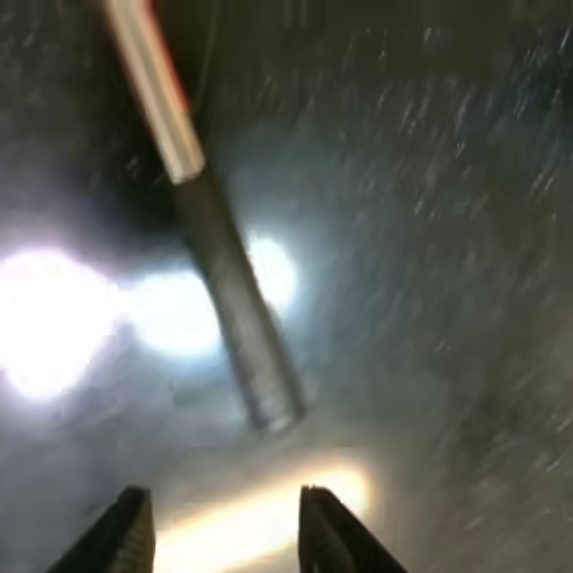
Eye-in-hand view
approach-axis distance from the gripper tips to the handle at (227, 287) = 3.1 in
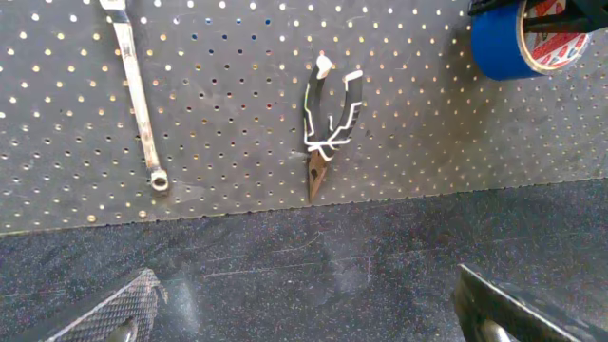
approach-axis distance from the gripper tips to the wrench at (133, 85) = 8.1 in
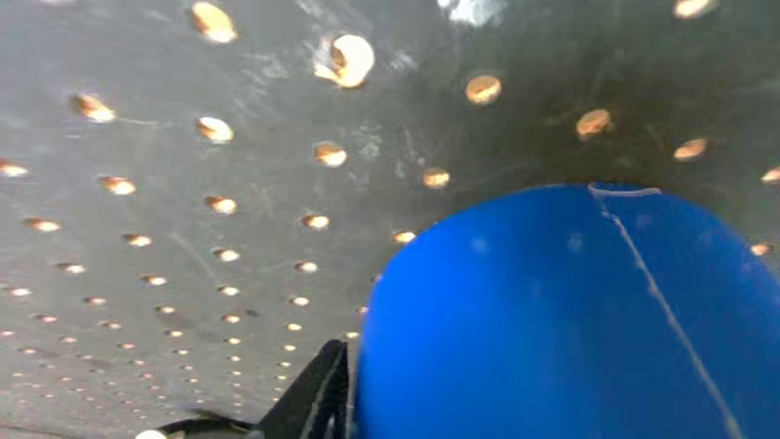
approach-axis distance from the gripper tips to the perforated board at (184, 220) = 0.4 in
